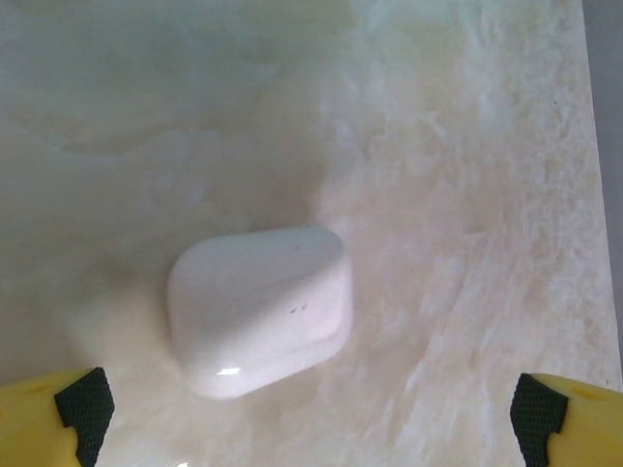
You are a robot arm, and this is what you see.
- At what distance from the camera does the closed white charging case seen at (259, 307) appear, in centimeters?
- Its depth is about 10.9 cm.
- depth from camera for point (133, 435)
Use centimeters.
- 10.7 cm.
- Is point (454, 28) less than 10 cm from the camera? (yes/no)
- no
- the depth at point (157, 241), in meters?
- Estimated at 0.111 m.
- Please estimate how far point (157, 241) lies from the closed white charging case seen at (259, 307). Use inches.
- Somewhere around 1.3 in.
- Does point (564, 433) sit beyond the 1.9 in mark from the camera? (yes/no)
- yes
